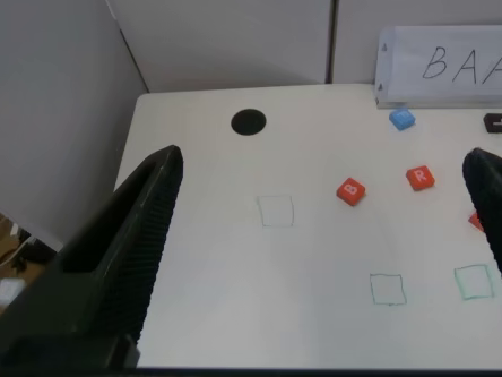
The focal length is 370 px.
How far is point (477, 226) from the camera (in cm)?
49.8
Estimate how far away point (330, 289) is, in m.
0.458
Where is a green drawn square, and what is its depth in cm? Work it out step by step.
Location: (477, 270)
Opposite edges: (470, 265), (477, 298)
Size in the image = √((477 − 470)² + (298 − 265)²) = 34 px
True size ≈ 4.1 cm
Distance = focal length × true size / size in the image = 370 × 4.1 / 34 = 44.6 cm
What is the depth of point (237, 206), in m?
0.525
